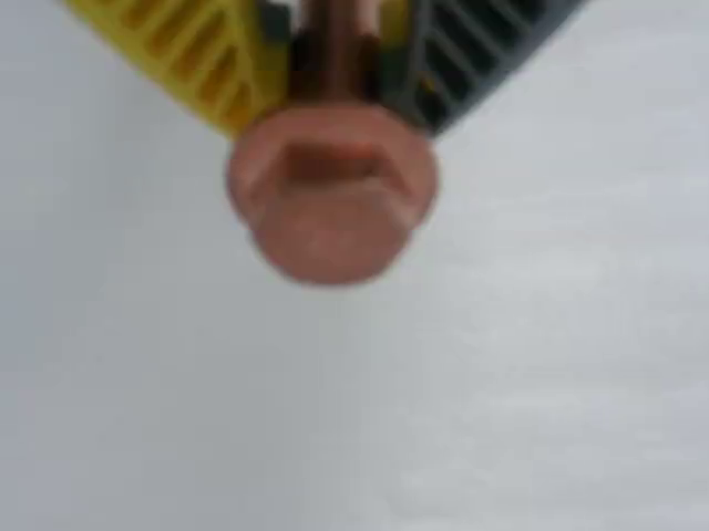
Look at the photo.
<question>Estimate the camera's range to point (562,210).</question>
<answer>approx. 8.5 inches</answer>
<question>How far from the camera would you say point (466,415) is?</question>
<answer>approx. 7.9 inches</answer>
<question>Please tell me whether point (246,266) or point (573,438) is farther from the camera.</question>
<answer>point (246,266)</answer>
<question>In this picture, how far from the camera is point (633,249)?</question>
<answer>approx. 8.1 inches</answer>
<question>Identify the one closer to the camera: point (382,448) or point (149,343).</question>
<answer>point (382,448)</answer>
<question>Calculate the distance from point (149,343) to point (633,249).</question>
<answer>approx. 8.5 inches</answer>
